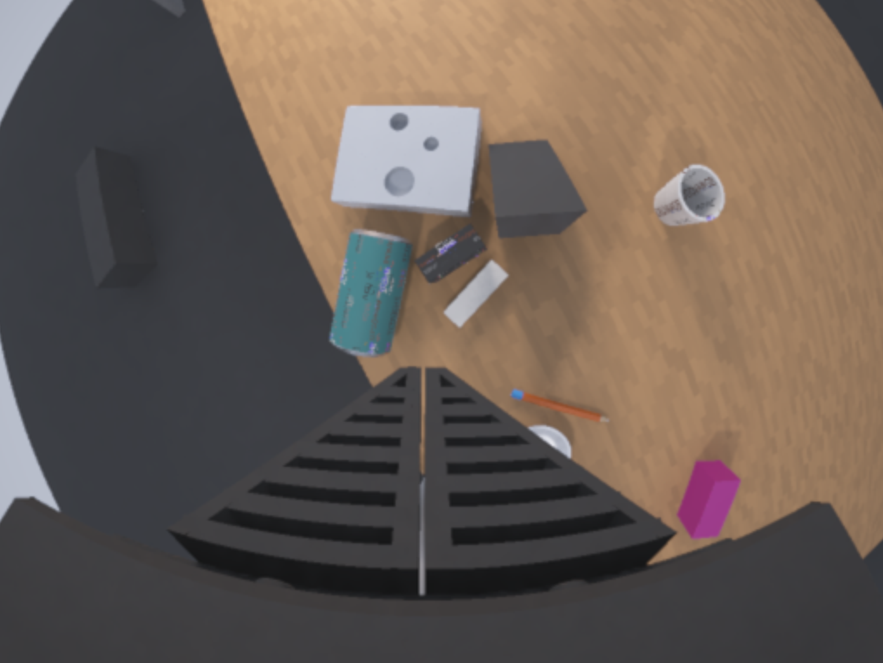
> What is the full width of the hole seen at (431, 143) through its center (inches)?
0.6 inches
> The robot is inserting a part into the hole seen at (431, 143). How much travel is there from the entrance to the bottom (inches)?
0.4 inches
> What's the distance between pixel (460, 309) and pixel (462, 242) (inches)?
2.9 inches
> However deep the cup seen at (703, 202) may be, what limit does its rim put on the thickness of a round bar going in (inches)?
1.9 inches
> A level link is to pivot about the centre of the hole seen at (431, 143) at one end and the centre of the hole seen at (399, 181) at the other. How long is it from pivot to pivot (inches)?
2.0 inches
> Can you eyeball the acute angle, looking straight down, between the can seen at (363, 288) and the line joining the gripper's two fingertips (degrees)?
78 degrees
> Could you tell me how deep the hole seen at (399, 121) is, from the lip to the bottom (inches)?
0.9 inches
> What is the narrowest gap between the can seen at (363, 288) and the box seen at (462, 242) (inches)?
0.3 inches
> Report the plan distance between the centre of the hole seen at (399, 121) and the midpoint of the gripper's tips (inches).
8.4 inches
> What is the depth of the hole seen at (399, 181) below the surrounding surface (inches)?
0.5 inches
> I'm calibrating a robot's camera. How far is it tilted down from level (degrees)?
78 degrees
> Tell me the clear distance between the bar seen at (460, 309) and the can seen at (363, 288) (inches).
1.8 inches
